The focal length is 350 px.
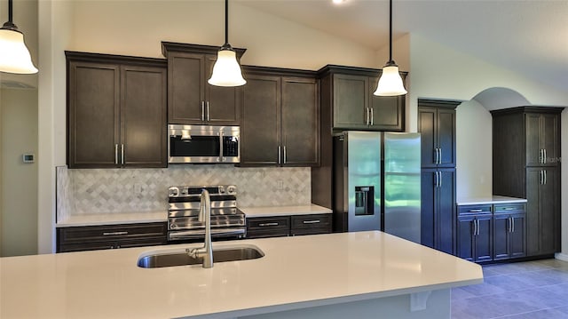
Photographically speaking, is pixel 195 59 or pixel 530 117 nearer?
pixel 195 59

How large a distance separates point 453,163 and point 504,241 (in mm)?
1357

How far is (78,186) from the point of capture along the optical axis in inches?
148

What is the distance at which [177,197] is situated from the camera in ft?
12.9

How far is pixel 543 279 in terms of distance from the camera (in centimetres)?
436

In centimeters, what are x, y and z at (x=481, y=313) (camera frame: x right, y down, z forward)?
(191, 149, 344)

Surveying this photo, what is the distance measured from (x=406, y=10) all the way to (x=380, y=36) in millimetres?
701

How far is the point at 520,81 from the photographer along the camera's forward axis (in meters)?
4.77

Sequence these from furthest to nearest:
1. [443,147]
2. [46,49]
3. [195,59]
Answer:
[443,147], [195,59], [46,49]

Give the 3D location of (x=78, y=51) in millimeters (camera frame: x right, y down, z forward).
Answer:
(-1999, -1045, 3449)

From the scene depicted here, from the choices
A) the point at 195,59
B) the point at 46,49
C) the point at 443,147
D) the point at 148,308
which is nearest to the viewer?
the point at 148,308

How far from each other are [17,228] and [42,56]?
1635 millimetres

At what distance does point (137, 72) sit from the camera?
3.64 meters

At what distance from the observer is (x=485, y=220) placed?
4801mm

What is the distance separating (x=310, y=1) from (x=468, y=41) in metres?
1.93

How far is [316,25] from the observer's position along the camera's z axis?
4.51 m

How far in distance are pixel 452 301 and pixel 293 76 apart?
298cm

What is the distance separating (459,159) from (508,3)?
8.37ft

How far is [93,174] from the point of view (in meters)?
3.79

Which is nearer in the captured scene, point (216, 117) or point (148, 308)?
point (148, 308)

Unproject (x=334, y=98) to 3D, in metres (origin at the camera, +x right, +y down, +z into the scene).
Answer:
(0.56, -0.68, 3.95)

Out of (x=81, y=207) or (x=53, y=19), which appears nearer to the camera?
(x=53, y=19)

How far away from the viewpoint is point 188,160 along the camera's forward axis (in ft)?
12.2
